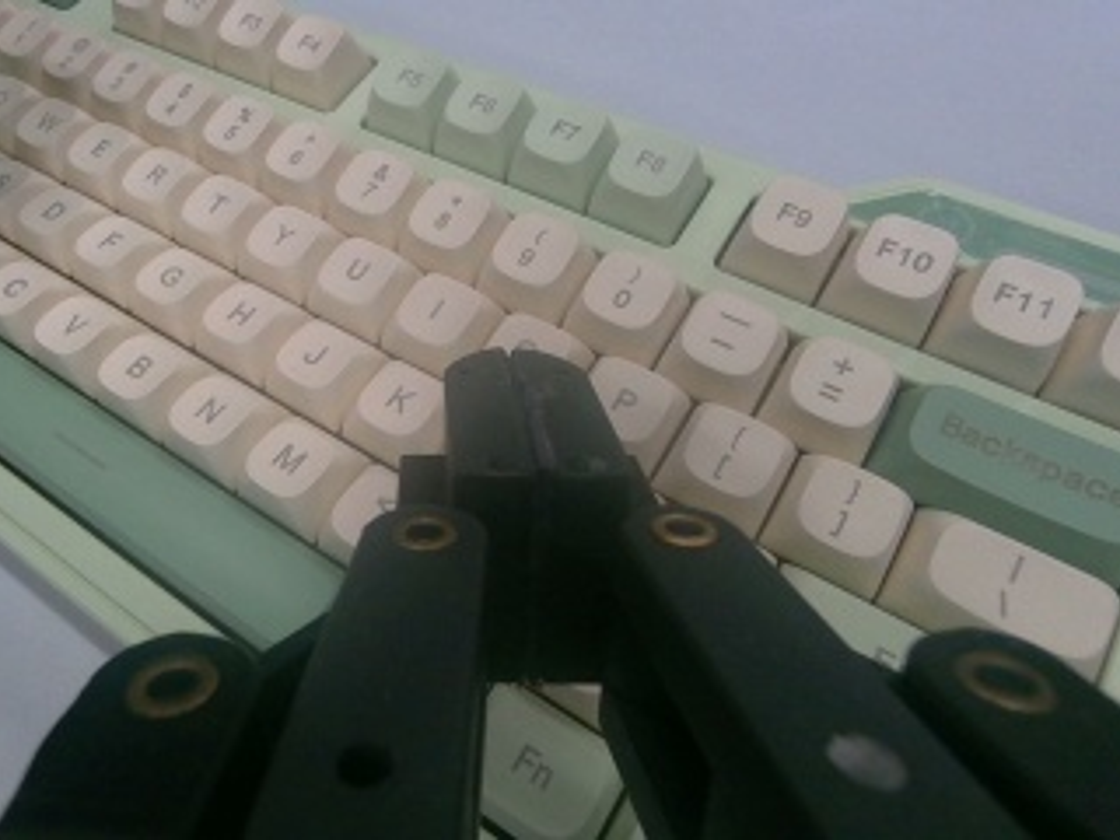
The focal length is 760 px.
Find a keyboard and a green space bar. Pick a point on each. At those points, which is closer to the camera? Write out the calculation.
Keyboard: pixel (131, 306), depth: about 15.5 cm
Green space bar: pixel (222, 554), depth: about 12.5 cm
Depths: 12.5 < 15.5
Closer to the camera: green space bar
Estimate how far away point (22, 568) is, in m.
0.155
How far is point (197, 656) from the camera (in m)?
0.061
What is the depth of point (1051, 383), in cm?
12.2
